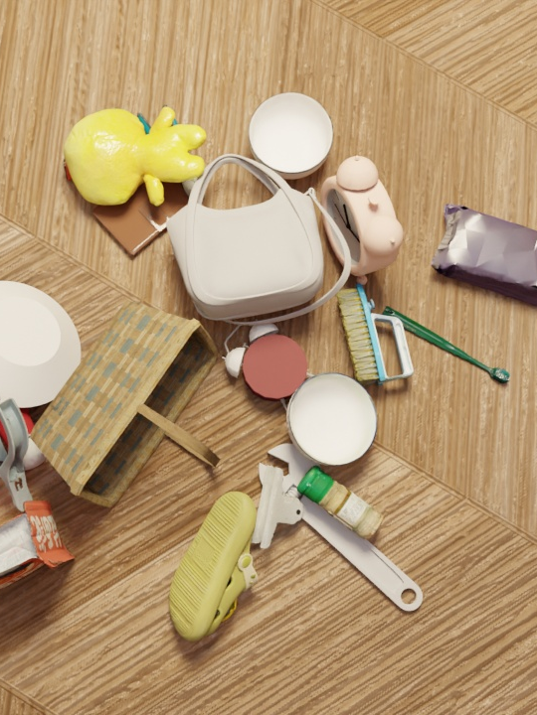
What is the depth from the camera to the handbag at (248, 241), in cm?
116.4
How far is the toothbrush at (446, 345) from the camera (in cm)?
121.3
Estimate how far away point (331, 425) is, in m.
1.131
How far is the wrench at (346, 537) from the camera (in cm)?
117.2
